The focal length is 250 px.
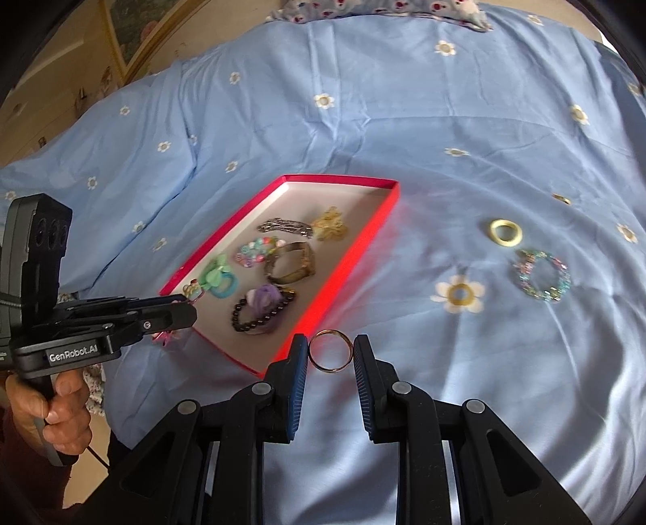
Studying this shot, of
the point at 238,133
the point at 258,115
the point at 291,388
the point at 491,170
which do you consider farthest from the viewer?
the point at 238,133

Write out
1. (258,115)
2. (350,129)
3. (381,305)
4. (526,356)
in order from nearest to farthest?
1. (526,356)
2. (381,305)
3. (350,129)
4. (258,115)

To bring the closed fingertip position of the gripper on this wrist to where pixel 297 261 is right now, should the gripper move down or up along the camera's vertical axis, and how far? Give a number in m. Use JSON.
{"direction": "up", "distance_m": 0.055}

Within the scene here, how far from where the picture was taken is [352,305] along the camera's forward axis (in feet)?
0.707

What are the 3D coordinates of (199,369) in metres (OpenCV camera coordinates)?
(-0.125, 0.089, 0.206)

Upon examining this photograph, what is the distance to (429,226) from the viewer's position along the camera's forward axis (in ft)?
0.866

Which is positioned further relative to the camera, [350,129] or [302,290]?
[350,129]

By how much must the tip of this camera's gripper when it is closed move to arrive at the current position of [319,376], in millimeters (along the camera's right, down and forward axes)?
(-7, 37, 44)

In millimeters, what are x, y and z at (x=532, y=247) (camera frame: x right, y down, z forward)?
(213, -31, 193)

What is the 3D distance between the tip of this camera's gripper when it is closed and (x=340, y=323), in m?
0.076

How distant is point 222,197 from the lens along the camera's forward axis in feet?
1.694

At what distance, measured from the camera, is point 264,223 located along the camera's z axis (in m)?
0.348

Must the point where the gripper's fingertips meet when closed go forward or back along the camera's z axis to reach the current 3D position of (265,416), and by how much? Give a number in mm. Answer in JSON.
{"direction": "back", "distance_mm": 61}

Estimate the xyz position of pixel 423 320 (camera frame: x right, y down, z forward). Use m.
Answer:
(0.075, 0.034, 0.185)

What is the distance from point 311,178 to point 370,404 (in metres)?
0.369

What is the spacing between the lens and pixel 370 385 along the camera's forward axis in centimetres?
8.1

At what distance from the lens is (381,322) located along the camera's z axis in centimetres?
19.3

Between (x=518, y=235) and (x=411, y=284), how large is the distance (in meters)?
0.138

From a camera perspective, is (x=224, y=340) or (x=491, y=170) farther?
(x=491, y=170)

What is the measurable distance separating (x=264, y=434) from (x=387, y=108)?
0.581 metres

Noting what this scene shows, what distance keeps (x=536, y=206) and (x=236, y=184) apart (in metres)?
0.598

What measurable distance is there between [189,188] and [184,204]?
12.0cm

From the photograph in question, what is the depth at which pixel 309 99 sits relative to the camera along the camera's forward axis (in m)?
0.478

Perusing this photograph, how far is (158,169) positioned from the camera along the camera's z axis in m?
0.645

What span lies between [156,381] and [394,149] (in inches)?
20.17

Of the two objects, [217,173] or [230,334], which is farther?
[217,173]

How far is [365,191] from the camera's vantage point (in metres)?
0.339
